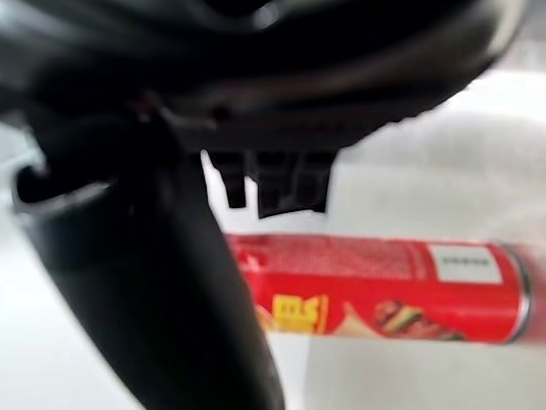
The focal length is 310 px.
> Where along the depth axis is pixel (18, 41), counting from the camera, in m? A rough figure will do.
Looks like 0.04 metres.
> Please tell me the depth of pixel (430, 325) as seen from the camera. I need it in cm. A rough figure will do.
Somewhere near 14 centimetres.
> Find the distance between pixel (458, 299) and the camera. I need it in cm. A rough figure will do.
Somewhere near 14 centimetres.
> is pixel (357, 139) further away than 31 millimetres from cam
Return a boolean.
true
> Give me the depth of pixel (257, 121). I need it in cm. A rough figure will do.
6 centimetres.
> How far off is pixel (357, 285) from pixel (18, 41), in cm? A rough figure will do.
Best guess: 13 centimetres.
